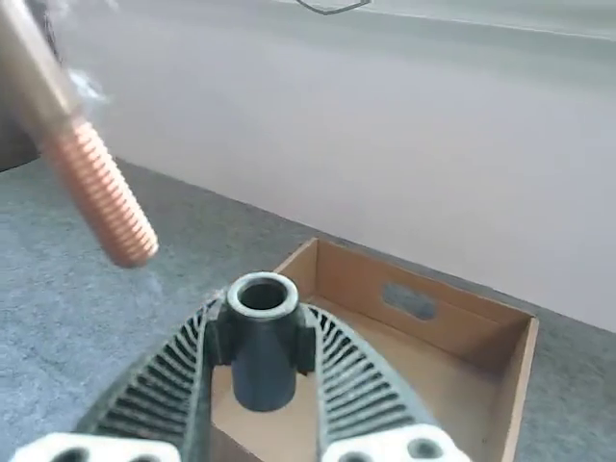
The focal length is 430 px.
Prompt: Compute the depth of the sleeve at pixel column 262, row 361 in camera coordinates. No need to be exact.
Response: 4in

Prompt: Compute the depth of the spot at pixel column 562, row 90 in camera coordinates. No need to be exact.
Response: 13in

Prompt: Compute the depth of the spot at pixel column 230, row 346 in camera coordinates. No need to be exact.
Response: 4in

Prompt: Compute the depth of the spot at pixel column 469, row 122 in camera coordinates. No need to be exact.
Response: 15in

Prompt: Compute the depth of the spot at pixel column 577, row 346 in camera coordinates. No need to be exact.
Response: 15in

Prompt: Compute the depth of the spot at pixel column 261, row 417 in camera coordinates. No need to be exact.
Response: 12in

